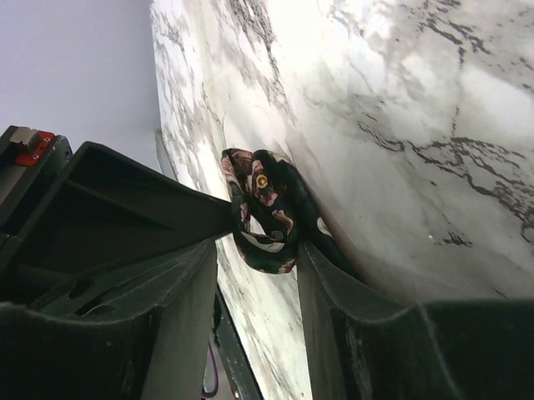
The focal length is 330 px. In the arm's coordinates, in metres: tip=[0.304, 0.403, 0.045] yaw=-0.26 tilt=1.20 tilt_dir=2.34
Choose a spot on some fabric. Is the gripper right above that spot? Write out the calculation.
Fabric: at (268, 189)
Where the gripper would land: (255, 244)
Gap right in the image ≈ -0.004 m
Gap up in the image ≈ 0.024 m
Image right, in the arm's axes = (cos(yaw), sin(yaw)) = (cos(-0.26), sin(-0.26)) = (0.966, -0.257)
Image up, in the arm's axes = (-sin(yaw), cos(yaw)) = (0.257, 0.966)
Move = gap right × image right + gap up × image up = -0.004 × (0.966, -0.257) + 0.024 × (0.257, 0.966) = (0.002, 0.024) m
Goal = tip + move = (0.304, 0.403) + (0.002, 0.024) = (0.306, 0.427) m
Distance to move = √(0.002² + 0.024²) = 0.024 m
Lined up (within 0.02 m)? 0.024 ≥ 0.02, so no
